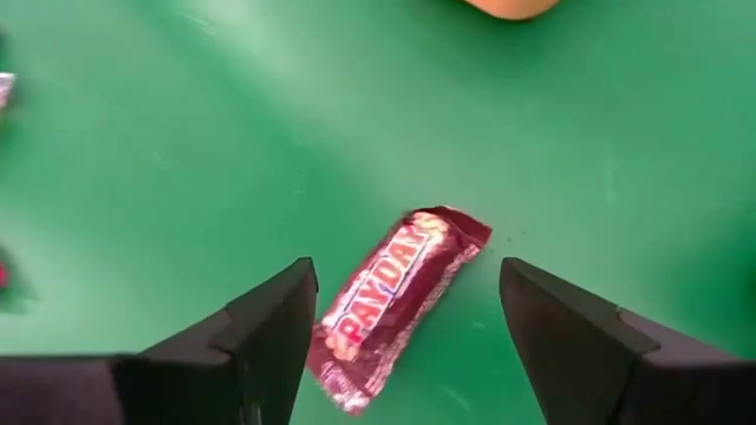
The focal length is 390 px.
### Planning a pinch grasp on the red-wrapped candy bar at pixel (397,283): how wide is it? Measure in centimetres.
3.3 cm

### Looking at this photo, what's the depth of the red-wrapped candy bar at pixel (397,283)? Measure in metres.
0.151 m

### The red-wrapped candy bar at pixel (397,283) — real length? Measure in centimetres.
9.1 cm

